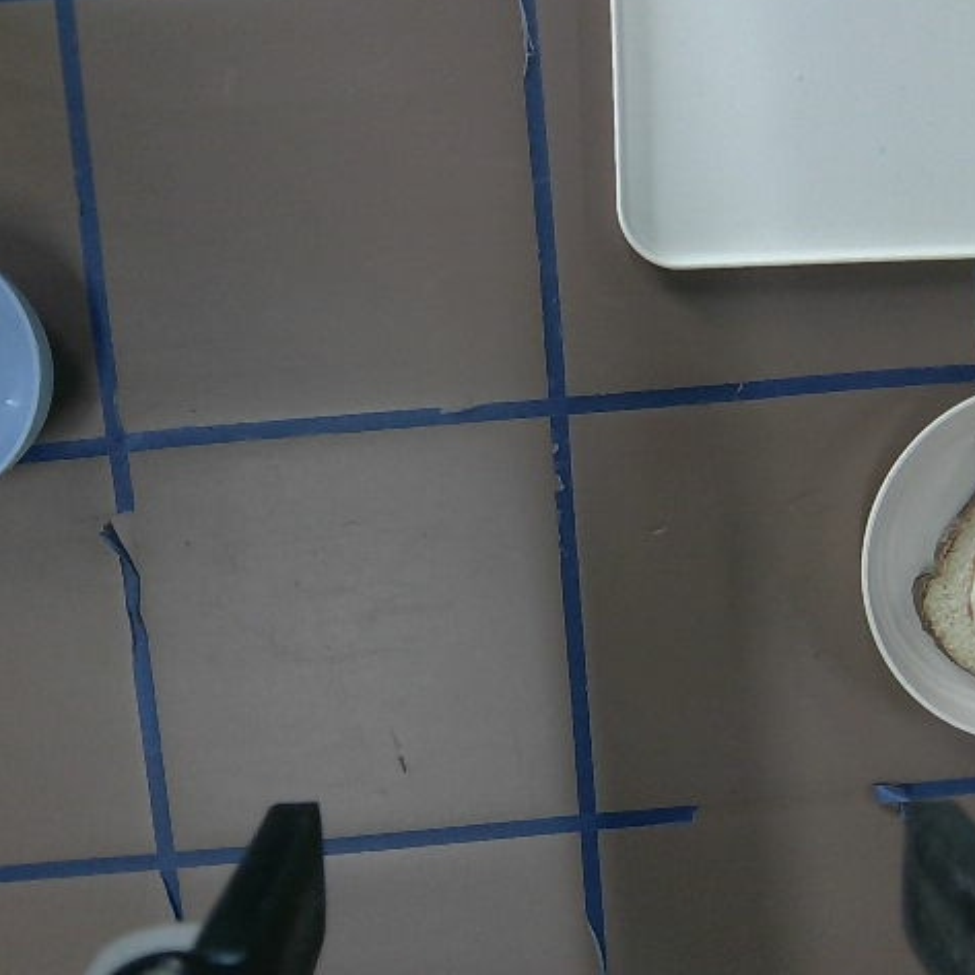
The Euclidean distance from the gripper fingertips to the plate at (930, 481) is 42 cm.
